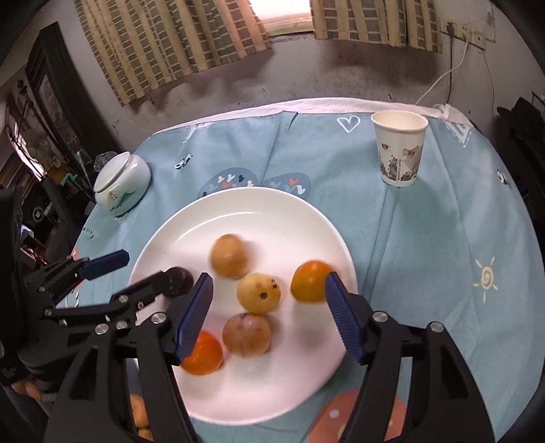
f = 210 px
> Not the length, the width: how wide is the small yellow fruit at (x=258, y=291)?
3.8 centimetres
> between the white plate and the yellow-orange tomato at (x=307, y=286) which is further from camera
the white plate
